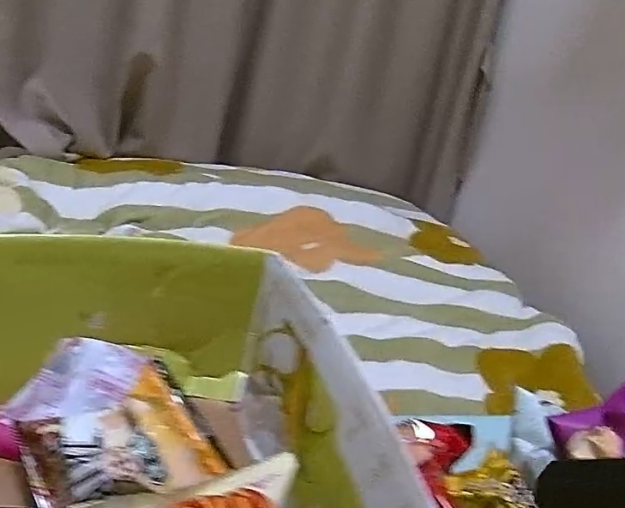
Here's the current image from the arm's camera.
How far back from the lens is the green-lined cardboard box @ (85, 291)? (Unit: mm) A rough figure will do. Digits only.
Answer:
413
What's the depth to point (42, 45)? (Unit: mm) A rough figure will do. Digits only.
Answer:
1267
Is point (88, 290) or point (351, 448) the nearer one?
Answer:
point (351, 448)
Taking 200 mm as the threshold, is the purple bag @ (624, 413) beyond it from the camera? (yes/no)
Answer:
yes
Depth reading at point (77, 284)? (Unit: mm) A rough figure will do. Digits only.
Answer:
409
